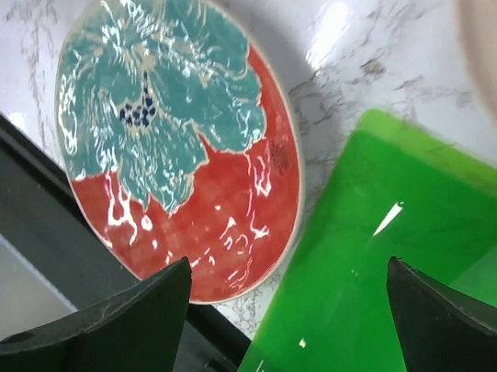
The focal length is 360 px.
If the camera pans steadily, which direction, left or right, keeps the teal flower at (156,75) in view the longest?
left

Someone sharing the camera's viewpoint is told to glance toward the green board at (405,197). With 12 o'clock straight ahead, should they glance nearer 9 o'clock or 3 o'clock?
3 o'clock

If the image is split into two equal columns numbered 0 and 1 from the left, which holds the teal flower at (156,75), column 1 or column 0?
column 0

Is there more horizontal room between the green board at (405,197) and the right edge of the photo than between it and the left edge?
no

